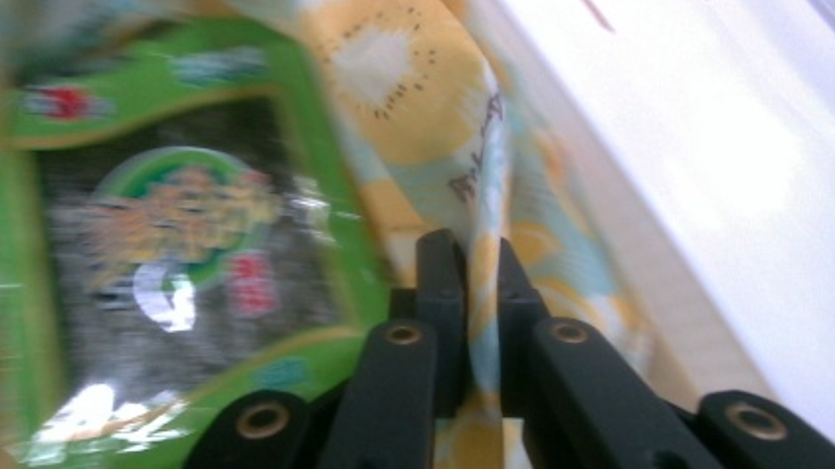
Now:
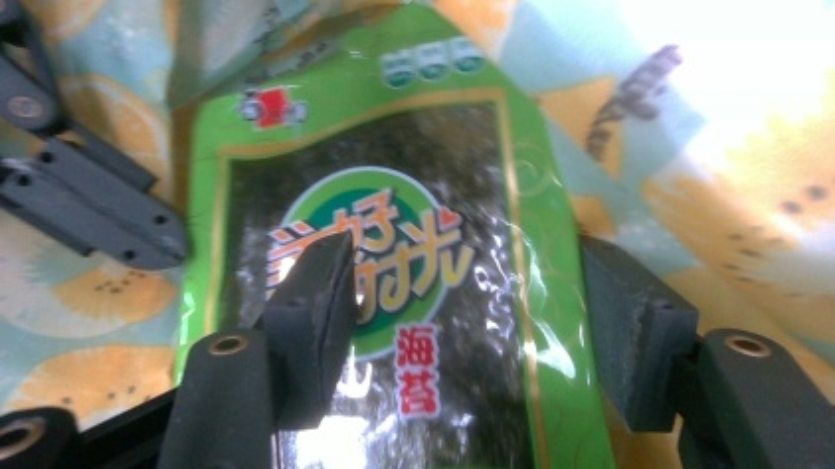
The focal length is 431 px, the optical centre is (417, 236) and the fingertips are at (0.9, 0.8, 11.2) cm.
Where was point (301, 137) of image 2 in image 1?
[105, 127]
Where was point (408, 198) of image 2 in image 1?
[216, 167]
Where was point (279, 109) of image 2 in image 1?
[80, 105]
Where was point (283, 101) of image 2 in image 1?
[84, 98]
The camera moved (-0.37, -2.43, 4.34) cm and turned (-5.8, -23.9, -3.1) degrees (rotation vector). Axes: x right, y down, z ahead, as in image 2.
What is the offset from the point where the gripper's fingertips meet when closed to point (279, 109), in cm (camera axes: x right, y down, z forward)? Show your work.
In image 1: (80, 105)
Lens distortion: small, but there's too little parallax to triangulate reliably
Depth ≈ 12.0 cm
Right of the camera = (x − centre x) × depth / focal length = (279 − 417) × 12.0 / 431 = -3.8 cm
Down from the camera = (y − centre y) × depth / focal length = (109 − 236) × 12.0 / 431 = -3.5 cm
From the fingertips = (right, down, depth) − fingertips = (-3.8, -3.5, 12.0) − (0.9, 0.8, 11.2) = (-4.7, -4.3, 0.8) cm
Is that point where the fingertips would close? no
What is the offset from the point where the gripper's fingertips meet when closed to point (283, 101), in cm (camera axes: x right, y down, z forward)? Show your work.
In image 1: (84, 98)
Lens distortion: small, but there's too little parallax to triangulate reliably
Depth ≈ 12.0 cm
Right of the camera = (x − centre x) × depth / focal length = (283 − 417) × 12.0 / 431 = -3.7 cm
Down from the camera = (y − centre y) × depth / focal length = (101 − 236) × 12.0 / 431 = -3.8 cm
From the fingertips = (right, down, depth) − fingertips = (-3.7, -3.8, 12.0) − (0.9, 0.8, 11.2) = (-4.6, -4.6, 0.8) cm
Is that point where the fingertips would close? no
